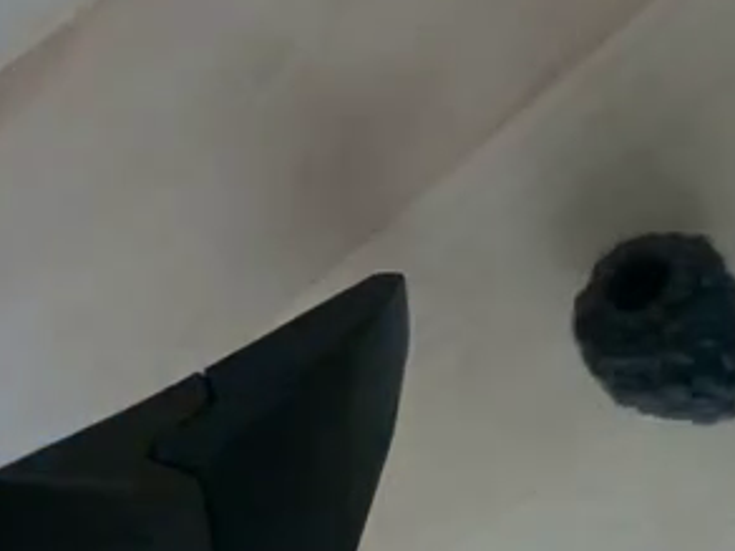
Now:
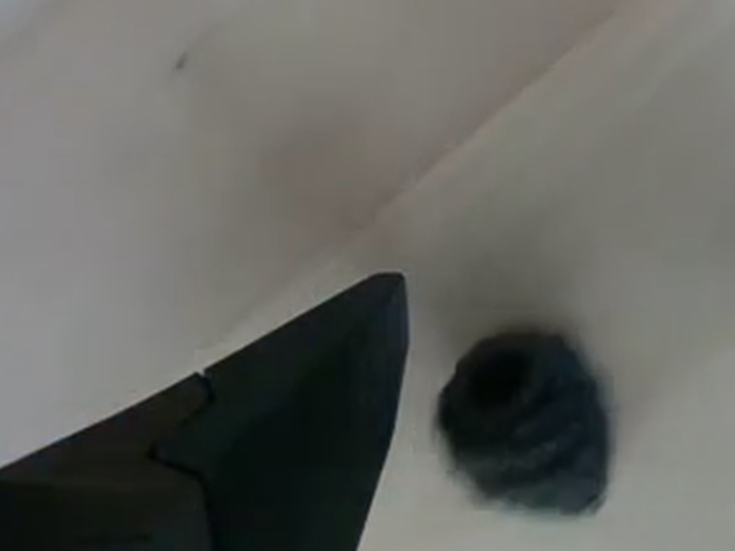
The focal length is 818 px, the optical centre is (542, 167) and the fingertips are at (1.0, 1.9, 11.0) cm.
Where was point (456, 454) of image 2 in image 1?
[592, 357]
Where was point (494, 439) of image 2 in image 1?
[634, 340]
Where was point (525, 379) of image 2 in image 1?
[667, 282]
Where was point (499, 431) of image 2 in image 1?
[640, 333]
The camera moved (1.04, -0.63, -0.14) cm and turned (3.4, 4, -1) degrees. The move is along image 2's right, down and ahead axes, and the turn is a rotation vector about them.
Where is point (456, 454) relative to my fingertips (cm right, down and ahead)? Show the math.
Same point in image 1: (592, 357)
Lens distortion: small
Without the rotation = (592, 357) rotated by (-3.4, -4, 1) degrees = (531, 409)
Shift in x = 531 − 456 = 75 px
Pixels from centre = 531 − 542 = -11 px
Depth = (focal length × move right − pixels from centre × move ahead) / shift = (818 × 1.04 − (-11) × (-0.14)) / 75 = (850.72 − 1.54) / 75 = 849.18 / 75 = 11.3 cm
Right of the camera = (x − centre x) × depth / focal length = (456 − 542) × 11.3 / 818 = -1.2 cm
Down from the camera = (y − centre y) × depth / focal length = (454 − 167) × 11.3 / 818 = 4.0 cm
From the fingertips = (right, down, depth) − fingertips = (-1.2, 4.0, 11.3) − (1.0, 1.9, 11.0) = (-2.2, 2.1, 0.3) cm
Between the fingers? no
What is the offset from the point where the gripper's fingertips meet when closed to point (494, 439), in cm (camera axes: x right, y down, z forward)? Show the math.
Same point in image 1: (634, 340)
Lens distortion: small
Without the rotation = (634, 340) rotated by (-3.4, -4, 1) degrees = (574, 391)
Shift in x = 574 − 494 = 80 px
Pixels from centre = 574 − 542 = 32 px
Depth = (focal length × move right − pixels from centre × move ahead) / shift = (818 × 1.04 − 32 × (-0.14)) / 80 = (850.72 − (-4.48)) / 80 = 855.2 / 80 = 10.7 cm
Right of the camera = (x − centre x) × depth / focal length = (494 − 542) × 10.7 / 818 = -0.6 cm
Down from the camera = (y − centre y) × depth / focal length = (439 − 167) × 10.7 / 818 = 3.6 cm
From the fingertips = (right, down, depth) − fingertips = (-0.6, 3.6, 10.7) − (1.0, 1.9, 11.0) = (-1.6, 1.7, -0.3) cm
Between the fingers? maybe
